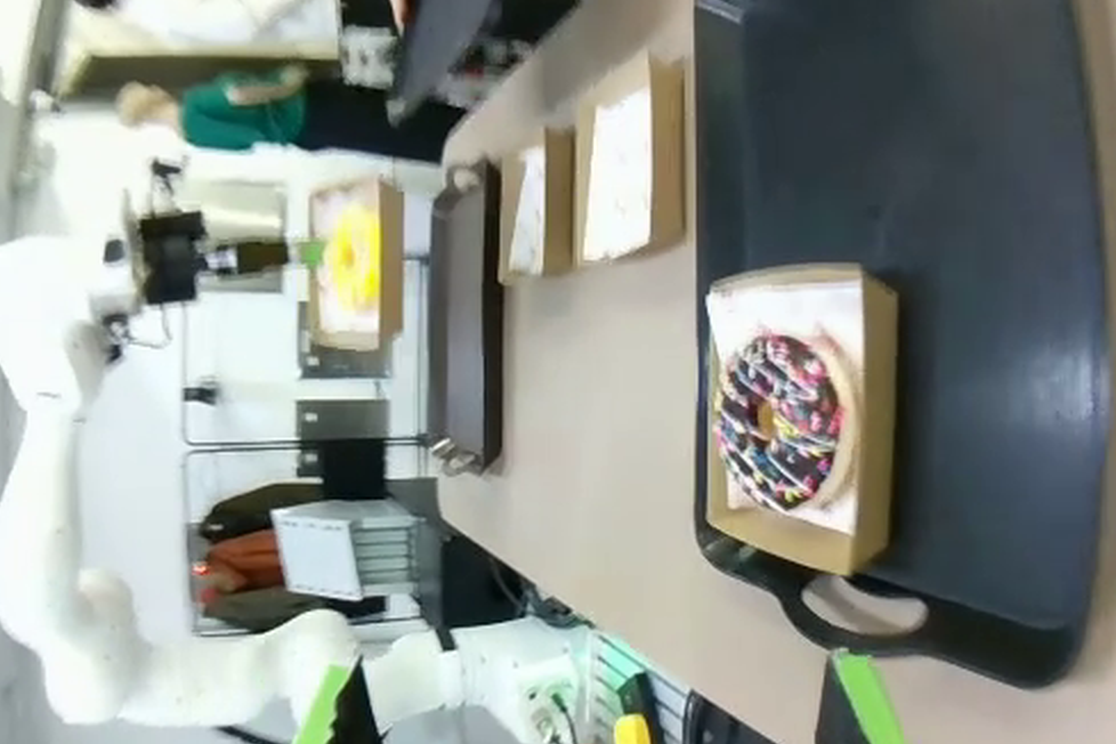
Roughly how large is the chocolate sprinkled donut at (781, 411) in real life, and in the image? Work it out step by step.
True size ≈ 8.7 cm
Edge pixels: (760, 500), (796, 340)
Size in the image = √((796 - 760)² + (500 - 340)²) = 164 px
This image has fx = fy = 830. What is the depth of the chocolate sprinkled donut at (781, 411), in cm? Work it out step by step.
Depth = focal length · true size / size in the image = 830 · 8.7 / 164 = 44.0 cm
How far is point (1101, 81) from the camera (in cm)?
26.5
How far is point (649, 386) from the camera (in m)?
0.64
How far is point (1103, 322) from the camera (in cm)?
27.1
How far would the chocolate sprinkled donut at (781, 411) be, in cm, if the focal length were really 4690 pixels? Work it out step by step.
Depth = focal length · true size / size in the image = 4690 · 8.7 / 164 = 248.8 cm
